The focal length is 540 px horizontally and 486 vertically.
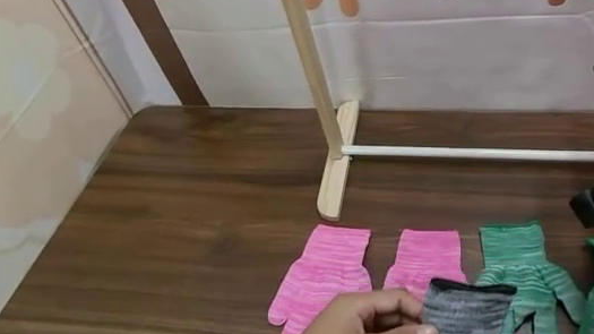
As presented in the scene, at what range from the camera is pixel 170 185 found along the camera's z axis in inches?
30.35

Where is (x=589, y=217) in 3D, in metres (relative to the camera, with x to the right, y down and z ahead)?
(0.213, 0.042, 0.377)

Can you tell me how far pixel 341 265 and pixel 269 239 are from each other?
0.101m

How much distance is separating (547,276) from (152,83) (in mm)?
634

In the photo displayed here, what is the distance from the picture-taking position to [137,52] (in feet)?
2.693

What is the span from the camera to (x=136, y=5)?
2.364 ft

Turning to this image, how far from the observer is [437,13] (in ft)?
2.082

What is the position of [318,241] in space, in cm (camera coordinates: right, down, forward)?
(2.8, 9.5, 64.4)

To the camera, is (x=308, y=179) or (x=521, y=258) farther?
(x=308, y=179)

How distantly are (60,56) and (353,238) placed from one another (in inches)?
18.17

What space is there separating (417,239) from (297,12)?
30.9 centimetres

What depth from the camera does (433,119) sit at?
29.23 inches

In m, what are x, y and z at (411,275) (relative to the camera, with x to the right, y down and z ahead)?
(0.124, 0.128, 0.582)

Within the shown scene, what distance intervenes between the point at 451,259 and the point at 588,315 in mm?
148

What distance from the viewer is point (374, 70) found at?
0.733 metres

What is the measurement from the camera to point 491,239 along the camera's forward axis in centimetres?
60.0

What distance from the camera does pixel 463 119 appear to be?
72.7 cm

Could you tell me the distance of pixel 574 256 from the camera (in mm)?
565

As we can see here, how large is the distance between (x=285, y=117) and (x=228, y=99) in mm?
92
